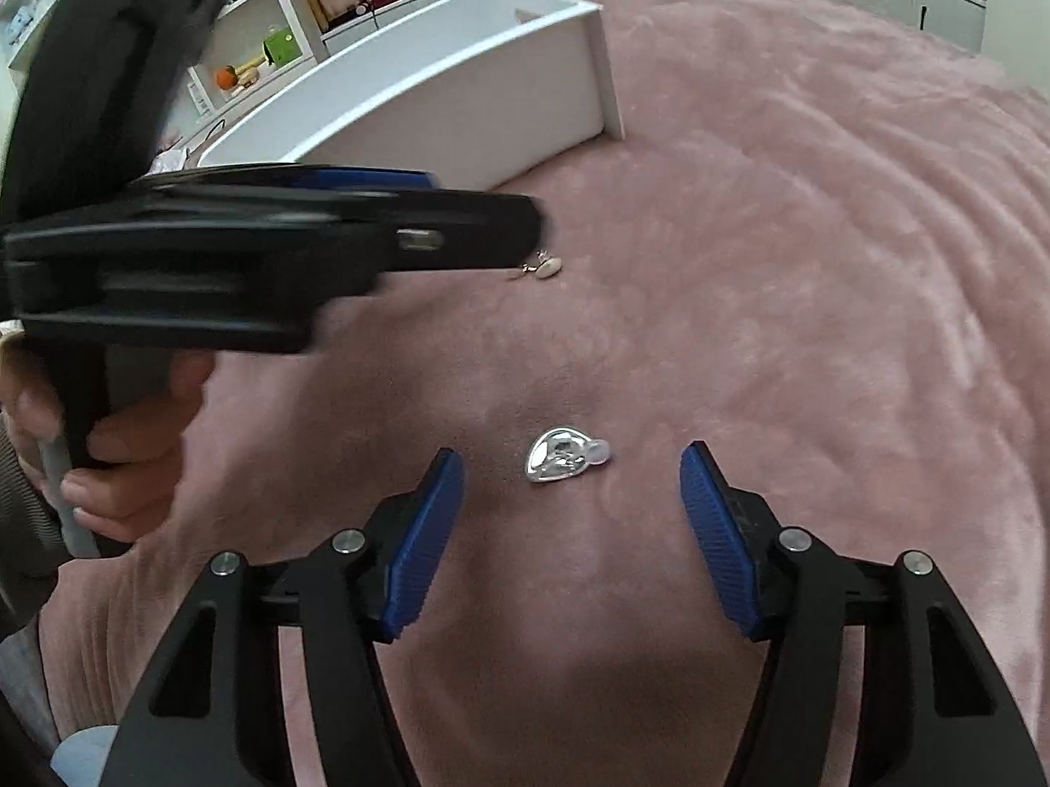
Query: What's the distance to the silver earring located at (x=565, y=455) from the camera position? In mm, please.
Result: about 151 millimeters
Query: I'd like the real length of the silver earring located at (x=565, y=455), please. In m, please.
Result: about 0.030 meters
